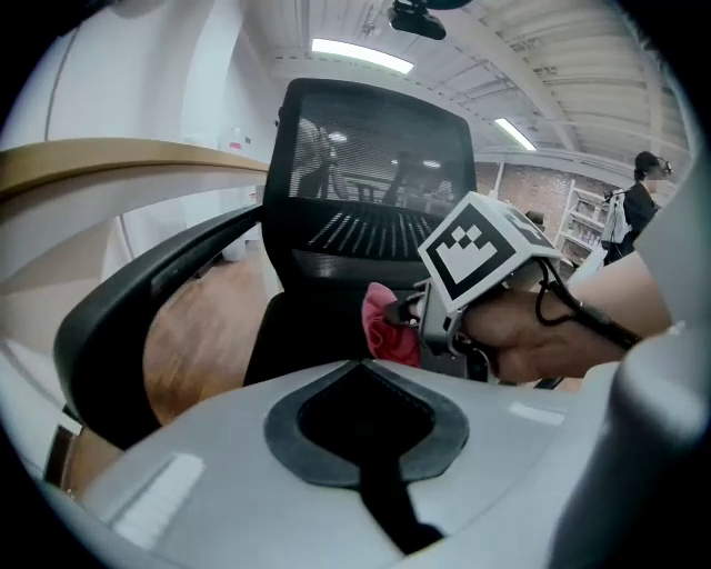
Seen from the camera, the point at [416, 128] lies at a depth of 309 mm.
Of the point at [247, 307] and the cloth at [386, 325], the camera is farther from the point at [247, 307].
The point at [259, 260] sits 1415 mm from the camera.
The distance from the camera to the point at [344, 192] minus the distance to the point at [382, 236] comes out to -48 mm.
